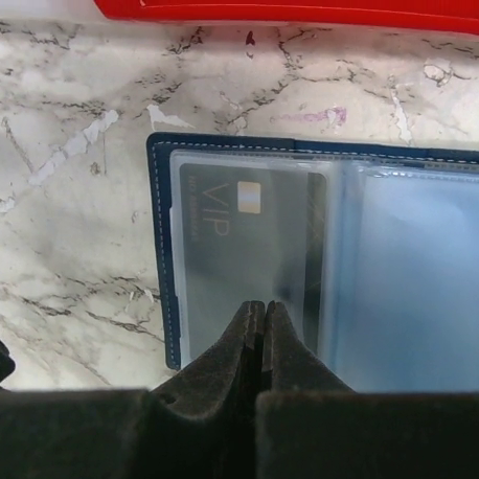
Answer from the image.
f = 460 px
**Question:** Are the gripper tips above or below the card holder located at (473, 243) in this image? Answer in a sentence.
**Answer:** In the image, the gripper tips are below the card holder located at (473, 243).

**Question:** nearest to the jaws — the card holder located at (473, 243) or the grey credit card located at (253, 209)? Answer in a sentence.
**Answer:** The grey credit card sits closer.

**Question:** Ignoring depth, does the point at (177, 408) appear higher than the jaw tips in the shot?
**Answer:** No.

